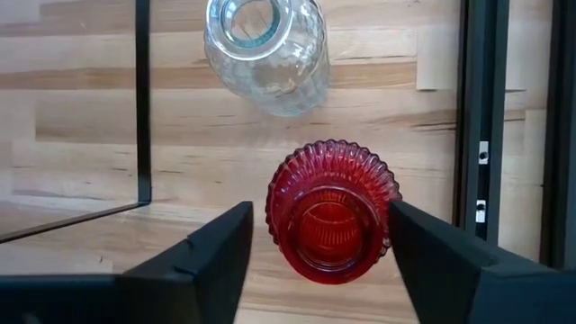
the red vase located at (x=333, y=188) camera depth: 10cm
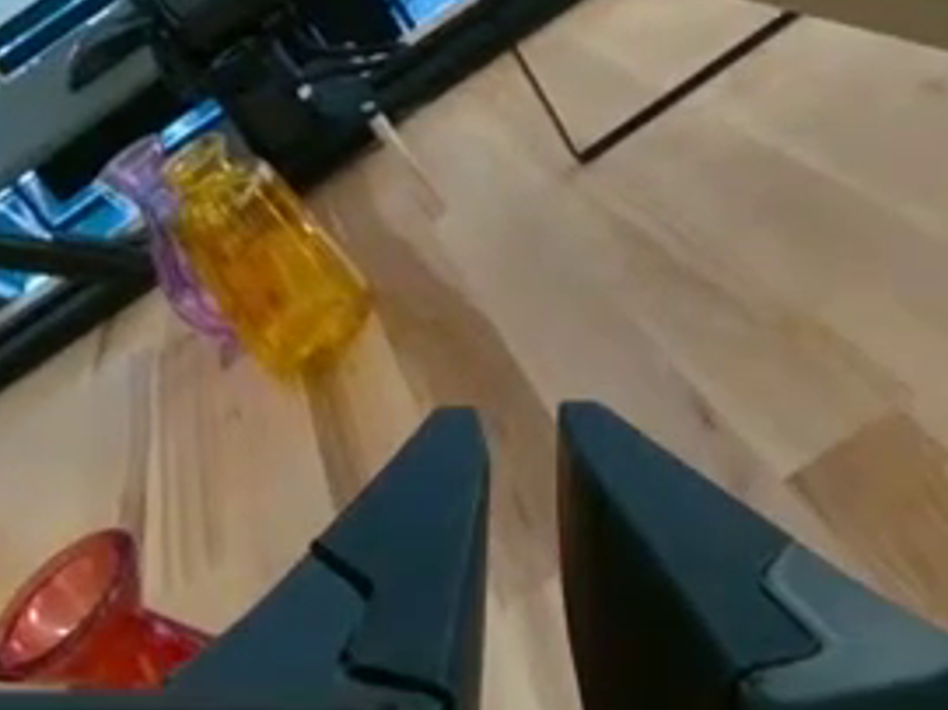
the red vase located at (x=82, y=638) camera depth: 25cm
